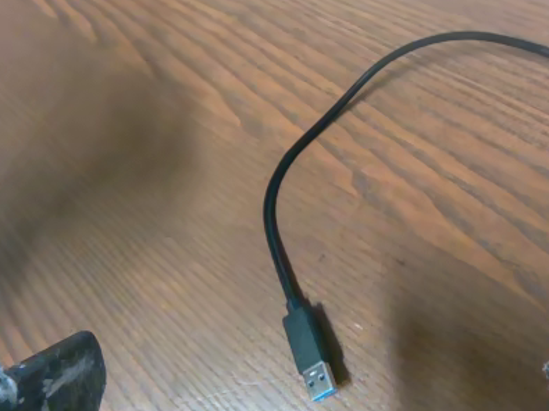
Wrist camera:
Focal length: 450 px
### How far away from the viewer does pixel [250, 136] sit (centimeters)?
26.6

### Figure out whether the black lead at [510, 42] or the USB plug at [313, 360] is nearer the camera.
USB plug

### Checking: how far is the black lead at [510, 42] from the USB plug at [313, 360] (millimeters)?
200

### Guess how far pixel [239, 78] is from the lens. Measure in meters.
0.292

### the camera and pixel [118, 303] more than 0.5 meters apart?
No

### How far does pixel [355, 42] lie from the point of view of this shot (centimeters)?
27.6

